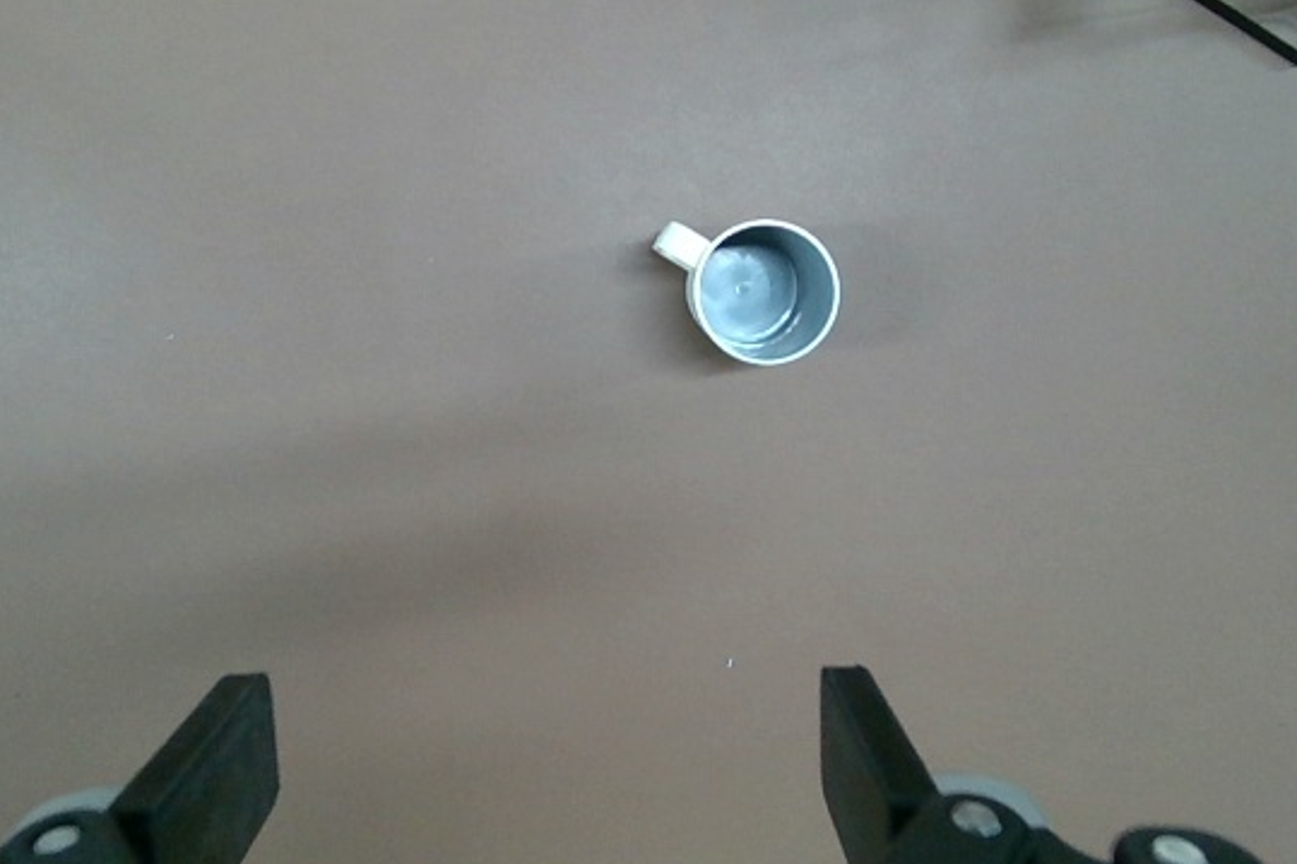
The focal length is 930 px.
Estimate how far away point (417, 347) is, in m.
0.624
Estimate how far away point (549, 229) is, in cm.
61.7
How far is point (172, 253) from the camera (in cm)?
61.9
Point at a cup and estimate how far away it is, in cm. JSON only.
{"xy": [764, 287], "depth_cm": 61.5}
